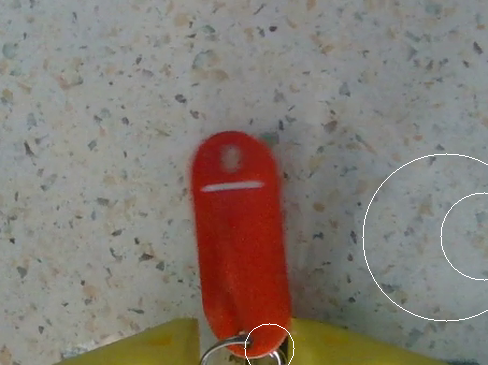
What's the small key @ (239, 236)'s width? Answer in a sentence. A gripper closing on the small key @ (239, 236) needs an opening of about 0.7 in.
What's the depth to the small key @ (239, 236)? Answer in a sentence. From the lens, the small key @ (239, 236) is about 3.4 in away.
